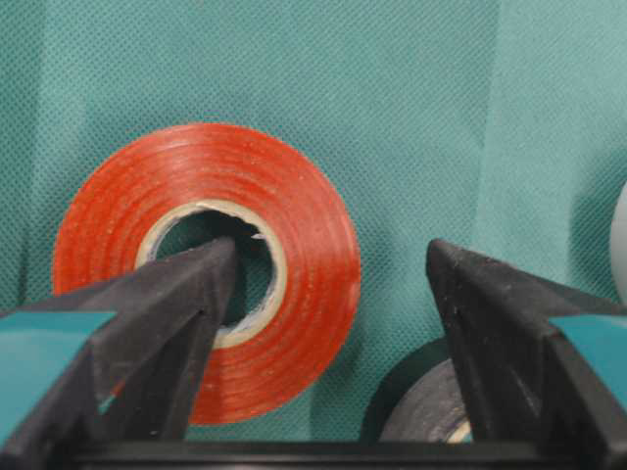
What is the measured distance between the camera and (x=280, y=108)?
16.9 cm

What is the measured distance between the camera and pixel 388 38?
17.2 cm

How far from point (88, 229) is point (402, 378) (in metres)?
0.088

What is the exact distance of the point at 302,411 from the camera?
0.564 feet

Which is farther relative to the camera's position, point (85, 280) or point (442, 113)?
point (442, 113)

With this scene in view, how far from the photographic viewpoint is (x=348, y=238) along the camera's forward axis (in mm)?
152

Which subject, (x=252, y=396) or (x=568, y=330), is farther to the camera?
(x=252, y=396)

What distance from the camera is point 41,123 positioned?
161 mm

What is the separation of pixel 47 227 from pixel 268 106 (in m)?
0.066

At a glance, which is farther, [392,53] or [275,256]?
[392,53]

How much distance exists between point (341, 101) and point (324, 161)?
1.7 cm

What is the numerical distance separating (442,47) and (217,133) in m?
0.071

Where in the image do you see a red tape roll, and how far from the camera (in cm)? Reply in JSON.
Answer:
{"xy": [304, 236], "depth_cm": 15.1}

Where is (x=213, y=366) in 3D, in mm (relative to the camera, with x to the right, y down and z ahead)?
(-22, 33, 149)

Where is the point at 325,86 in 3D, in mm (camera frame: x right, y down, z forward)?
(6, -39, 170)

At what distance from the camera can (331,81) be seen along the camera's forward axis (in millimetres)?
171

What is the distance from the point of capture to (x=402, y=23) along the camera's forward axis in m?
0.173

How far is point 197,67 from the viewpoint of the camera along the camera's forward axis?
16.6cm
